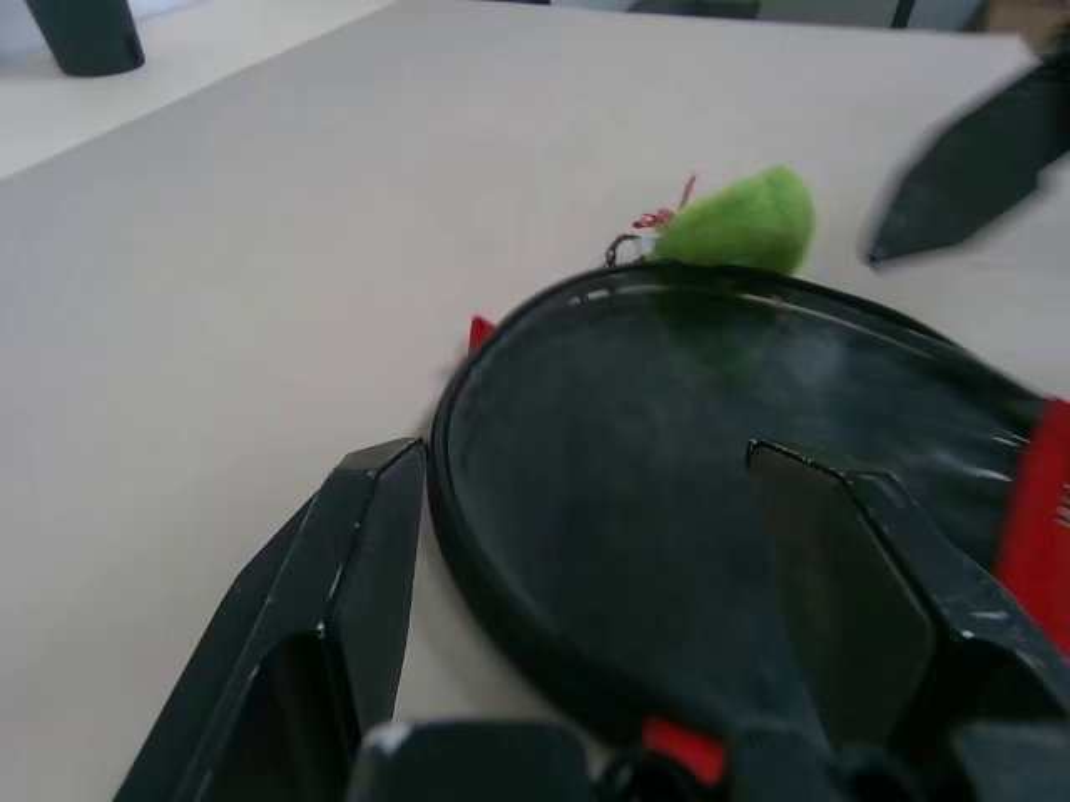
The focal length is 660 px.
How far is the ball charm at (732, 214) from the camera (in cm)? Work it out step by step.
True size ≈ 5.2 cm
Edges: (679, 209), (815, 223)
Apparent size = √((815 - 679)² + (223 - 209)²) = 137 px
Distance = focal length × true size / apparent size = 660 × 5.2 / 137 = 25.1 cm
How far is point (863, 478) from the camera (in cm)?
7.8
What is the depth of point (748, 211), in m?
0.245
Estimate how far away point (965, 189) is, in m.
0.143
